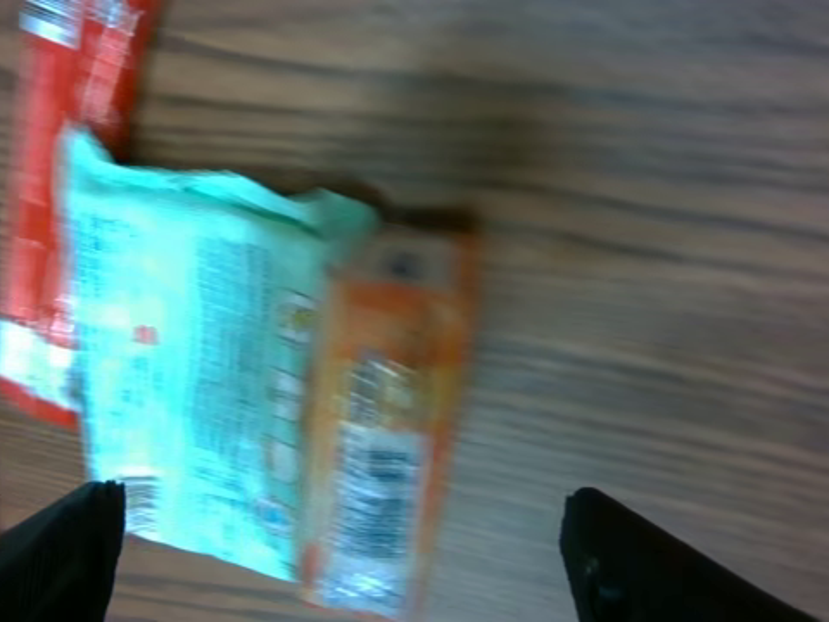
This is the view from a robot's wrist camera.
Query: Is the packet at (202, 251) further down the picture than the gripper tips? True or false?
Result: False
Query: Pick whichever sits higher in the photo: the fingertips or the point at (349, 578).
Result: The fingertips
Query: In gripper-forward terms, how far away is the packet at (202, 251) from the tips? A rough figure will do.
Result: About 2 inches
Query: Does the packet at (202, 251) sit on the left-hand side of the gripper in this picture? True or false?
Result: True
